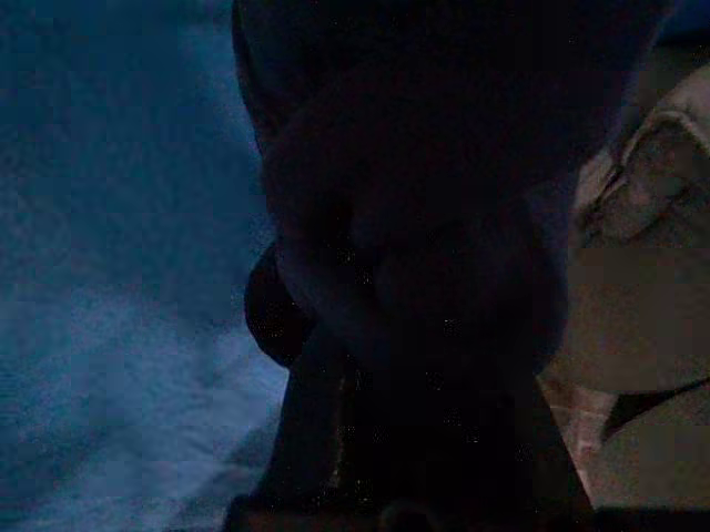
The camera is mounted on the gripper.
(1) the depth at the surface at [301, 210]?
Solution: approximately 6.1cm
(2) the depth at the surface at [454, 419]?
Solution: approximately 6.4cm
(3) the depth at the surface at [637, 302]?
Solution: approximately 43.4cm
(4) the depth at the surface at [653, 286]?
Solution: approximately 40.3cm
